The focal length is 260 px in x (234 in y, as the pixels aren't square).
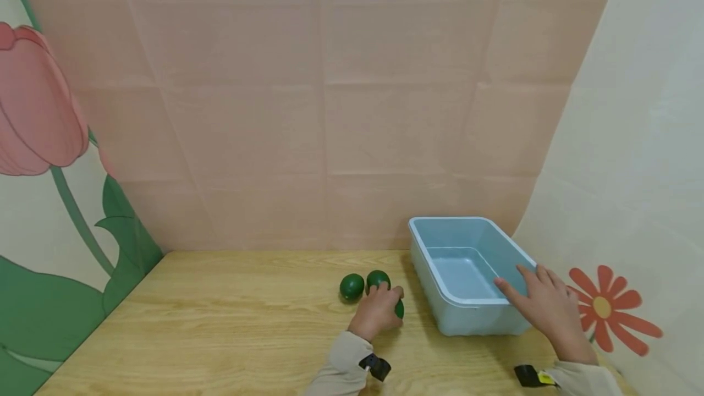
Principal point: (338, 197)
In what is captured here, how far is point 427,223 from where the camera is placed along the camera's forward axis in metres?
0.674

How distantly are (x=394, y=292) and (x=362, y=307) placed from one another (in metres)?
0.074

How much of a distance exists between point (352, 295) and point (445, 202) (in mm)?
364

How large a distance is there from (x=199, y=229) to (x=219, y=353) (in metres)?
0.378

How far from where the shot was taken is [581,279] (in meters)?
0.539

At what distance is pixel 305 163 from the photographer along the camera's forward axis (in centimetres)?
61.5

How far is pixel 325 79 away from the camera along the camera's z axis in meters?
0.512

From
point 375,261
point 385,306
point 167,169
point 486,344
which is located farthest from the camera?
point 375,261

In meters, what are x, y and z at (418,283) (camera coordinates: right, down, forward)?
(0.200, 0.238, 0.650)

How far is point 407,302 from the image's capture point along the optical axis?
23.70 inches

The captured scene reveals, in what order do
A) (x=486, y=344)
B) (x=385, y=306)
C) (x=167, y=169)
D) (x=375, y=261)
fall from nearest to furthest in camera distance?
(x=385, y=306), (x=486, y=344), (x=167, y=169), (x=375, y=261)

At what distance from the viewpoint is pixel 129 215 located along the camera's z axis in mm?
655

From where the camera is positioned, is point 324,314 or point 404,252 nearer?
point 324,314

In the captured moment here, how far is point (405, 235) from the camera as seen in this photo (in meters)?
0.772

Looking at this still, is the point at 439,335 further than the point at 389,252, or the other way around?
the point at 389,252

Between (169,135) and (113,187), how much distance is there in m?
0.195

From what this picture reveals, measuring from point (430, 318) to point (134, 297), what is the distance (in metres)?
0.680

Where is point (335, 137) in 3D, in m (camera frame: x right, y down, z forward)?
(-0.006, -0.148, 0.578)

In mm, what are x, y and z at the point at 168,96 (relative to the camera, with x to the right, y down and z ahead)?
(-346, -229, 532)

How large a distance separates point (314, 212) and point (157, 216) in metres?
0.440

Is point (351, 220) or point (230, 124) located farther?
point (351, 220)

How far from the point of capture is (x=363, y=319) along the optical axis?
1.397ft

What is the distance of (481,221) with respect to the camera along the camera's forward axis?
65.9 cm
